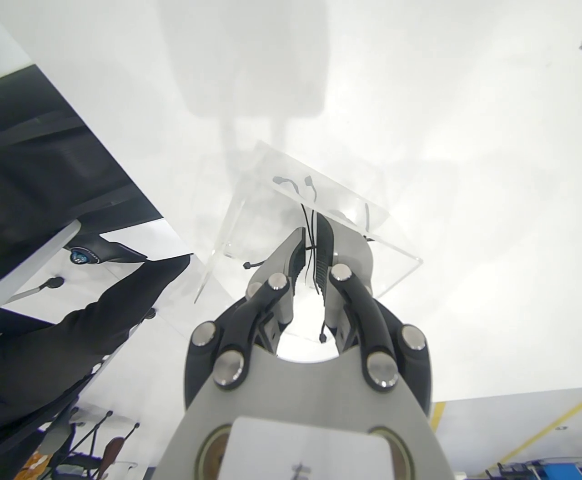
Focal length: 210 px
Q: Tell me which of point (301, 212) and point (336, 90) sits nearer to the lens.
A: point (336, 90)
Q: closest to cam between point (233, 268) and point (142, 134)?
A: point (142, 134)
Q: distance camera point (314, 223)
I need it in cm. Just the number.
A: 13.6
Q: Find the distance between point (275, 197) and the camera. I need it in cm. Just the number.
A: 12.8
